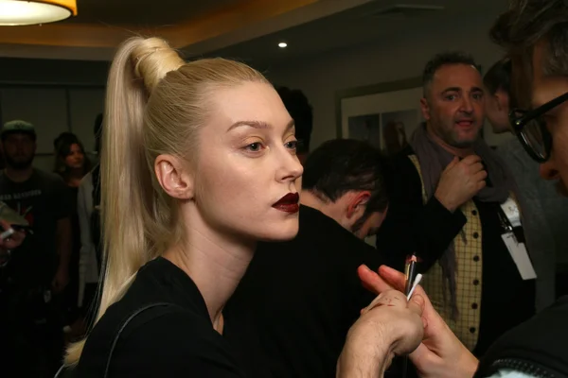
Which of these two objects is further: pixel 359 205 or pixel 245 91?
pixel 359 205

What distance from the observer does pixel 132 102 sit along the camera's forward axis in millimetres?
1226

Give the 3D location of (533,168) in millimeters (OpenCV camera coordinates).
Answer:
(913, -74, 2496)

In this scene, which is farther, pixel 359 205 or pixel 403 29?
pixel 403 29

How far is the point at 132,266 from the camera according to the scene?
1200 mm

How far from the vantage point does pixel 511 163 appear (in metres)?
2.55

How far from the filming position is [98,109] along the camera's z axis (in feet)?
24.8

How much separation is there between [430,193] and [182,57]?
121cm

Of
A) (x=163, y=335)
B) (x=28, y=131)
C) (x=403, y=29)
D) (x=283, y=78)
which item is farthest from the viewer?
(x=283, y=78)

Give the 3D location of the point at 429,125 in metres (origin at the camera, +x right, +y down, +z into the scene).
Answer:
(0.51, -0.23, 2.41)

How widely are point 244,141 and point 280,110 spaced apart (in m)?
0.09

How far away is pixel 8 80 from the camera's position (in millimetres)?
6895

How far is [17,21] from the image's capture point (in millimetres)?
2705

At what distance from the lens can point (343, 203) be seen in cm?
185

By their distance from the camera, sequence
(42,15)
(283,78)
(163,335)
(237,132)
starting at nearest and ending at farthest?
1. (163,335)
2. (237,132)
3. (42,15)
4. (283,78)

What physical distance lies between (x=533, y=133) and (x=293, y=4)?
4046 millimetres

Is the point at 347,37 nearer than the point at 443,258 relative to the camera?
No

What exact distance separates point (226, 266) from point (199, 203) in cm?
11

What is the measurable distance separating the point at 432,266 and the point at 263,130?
1.33 meters

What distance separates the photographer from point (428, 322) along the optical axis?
1191 mm

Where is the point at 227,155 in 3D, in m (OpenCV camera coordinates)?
(-0.09, -0.05, 1.07)

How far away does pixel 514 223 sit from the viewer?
2.24 metres

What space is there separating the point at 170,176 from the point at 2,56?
509 centimetres
